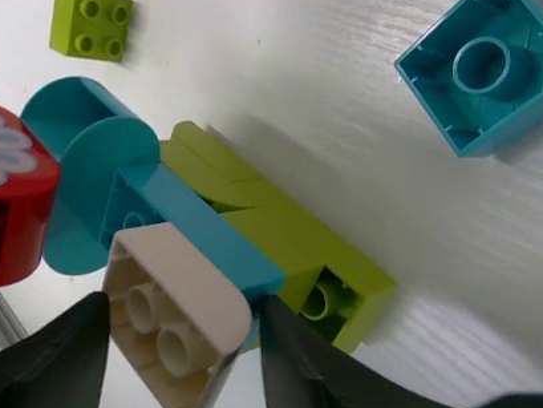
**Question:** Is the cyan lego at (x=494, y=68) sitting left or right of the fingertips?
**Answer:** right

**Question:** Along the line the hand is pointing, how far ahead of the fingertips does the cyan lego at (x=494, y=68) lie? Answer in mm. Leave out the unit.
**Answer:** 35

